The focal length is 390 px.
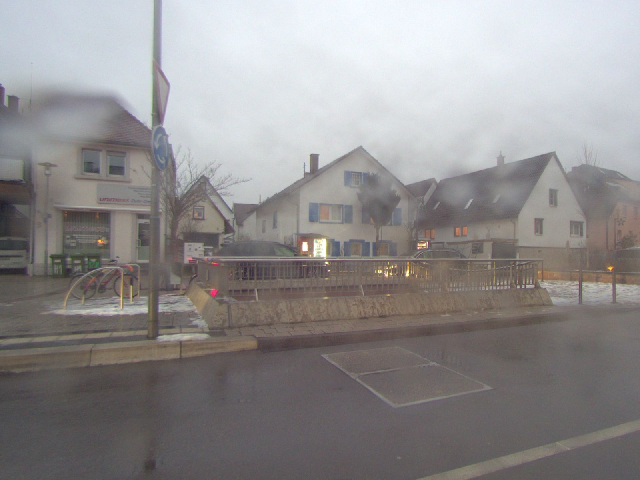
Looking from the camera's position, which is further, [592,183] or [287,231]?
[287,231]

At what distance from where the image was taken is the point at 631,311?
8.55m

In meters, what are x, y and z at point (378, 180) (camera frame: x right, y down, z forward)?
(3.63, -3.51, 24.04)

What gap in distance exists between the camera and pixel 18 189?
743 inches

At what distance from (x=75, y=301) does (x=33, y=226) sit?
12736 millimetres

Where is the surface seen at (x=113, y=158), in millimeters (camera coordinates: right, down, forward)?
(-11759, -4498, 23422)

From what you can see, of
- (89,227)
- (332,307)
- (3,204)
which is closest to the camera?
(332,307)

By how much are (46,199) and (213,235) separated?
59.7 feet

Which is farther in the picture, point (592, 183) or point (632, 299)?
point (592, 183)

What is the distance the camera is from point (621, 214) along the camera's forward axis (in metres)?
40.5

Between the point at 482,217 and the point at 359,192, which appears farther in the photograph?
the point at 482,217

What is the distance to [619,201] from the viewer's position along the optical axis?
40.3 metres

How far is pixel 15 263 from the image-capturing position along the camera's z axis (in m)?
19.8

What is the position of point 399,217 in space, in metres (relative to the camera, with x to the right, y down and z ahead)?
(5.51, -1.47, 27.04)

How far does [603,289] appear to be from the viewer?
12.7 metres

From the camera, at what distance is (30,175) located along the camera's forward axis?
19.0 m

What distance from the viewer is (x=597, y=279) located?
16.0 m

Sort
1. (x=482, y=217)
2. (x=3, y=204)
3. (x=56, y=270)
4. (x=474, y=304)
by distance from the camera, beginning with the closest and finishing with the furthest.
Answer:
(x=474, y=304)
(x=56, y=270)
(x=3, y=204)
(x=482, y=217)

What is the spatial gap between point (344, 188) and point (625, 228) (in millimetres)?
35390

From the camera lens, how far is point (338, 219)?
25743mm

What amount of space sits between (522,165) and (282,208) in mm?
21446

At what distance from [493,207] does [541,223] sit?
3979mm

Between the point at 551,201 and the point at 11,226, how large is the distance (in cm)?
3829
